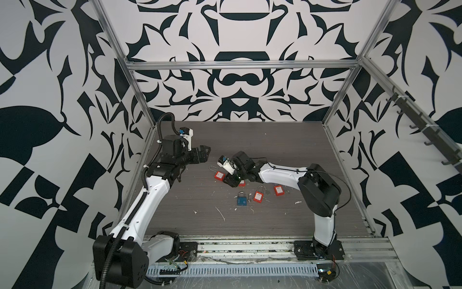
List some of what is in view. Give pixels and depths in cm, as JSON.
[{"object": "red padlock", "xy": [279, 189], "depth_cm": 91.6}]
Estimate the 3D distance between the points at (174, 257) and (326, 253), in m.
0.570
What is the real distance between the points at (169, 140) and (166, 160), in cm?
6.8
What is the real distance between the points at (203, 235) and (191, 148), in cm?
39.3
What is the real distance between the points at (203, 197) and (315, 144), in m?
0.748
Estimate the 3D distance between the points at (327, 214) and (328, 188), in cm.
7.3
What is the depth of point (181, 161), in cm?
65.3
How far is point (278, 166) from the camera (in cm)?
64.0
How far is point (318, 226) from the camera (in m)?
0.608
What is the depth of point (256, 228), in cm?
81.8
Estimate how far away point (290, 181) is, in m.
0.568
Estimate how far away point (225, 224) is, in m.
0.829
